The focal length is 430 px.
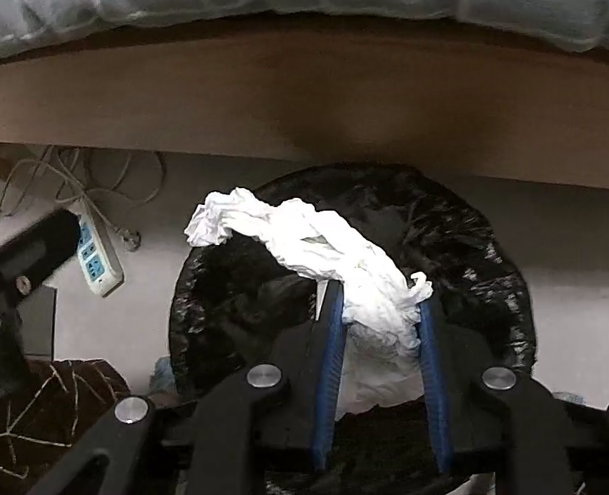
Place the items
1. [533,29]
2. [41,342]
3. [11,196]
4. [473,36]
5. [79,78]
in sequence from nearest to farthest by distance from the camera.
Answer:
1. [533,29]
2. [473,36]
3. [79,78]
4. [41,342]
5. [11,196]

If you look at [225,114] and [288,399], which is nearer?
[288,399]

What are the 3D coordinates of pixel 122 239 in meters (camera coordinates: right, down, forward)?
(-0.306, -0.005, 0.682)

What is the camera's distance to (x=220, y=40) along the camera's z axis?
195 millimetres

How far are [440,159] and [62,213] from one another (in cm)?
25.7

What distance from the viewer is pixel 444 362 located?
82mm

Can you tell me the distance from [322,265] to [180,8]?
0.379ft

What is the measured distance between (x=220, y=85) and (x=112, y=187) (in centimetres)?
54.7

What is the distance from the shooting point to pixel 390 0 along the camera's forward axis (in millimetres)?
124

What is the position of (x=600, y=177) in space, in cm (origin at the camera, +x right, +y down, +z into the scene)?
(22.3, -4.8, 27.1)

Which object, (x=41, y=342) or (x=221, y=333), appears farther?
(x=41, y=342)

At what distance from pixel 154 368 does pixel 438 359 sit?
2.094 feet

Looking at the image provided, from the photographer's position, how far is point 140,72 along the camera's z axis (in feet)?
0.799

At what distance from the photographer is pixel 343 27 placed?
173 millimetres

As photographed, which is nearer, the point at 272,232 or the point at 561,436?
the point at 561,436

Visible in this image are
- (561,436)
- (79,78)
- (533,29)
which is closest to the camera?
(561,436)

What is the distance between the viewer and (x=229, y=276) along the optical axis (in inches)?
15.34

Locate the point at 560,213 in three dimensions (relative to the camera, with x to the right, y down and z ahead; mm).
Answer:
(353, -40, 527)

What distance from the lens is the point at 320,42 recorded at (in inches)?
7.30

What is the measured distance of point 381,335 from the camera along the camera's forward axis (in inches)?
4.35

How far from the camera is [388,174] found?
32.5 cm

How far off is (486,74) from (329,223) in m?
0.124

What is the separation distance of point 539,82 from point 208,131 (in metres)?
0.243
